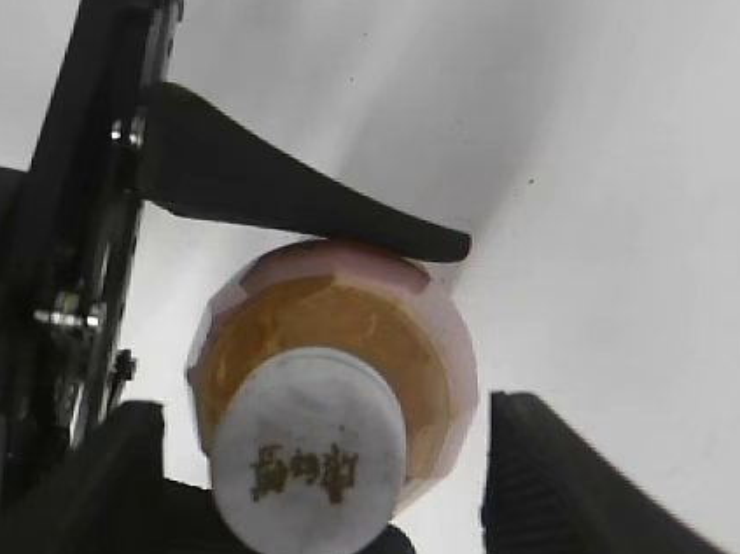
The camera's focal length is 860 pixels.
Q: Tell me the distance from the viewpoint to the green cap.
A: I can't tell, because I don't see any green cap.
Q: Who is nearer to the camera, the spot at <607, 519> or the cap?
A: The spot at <607, 519> is in front.
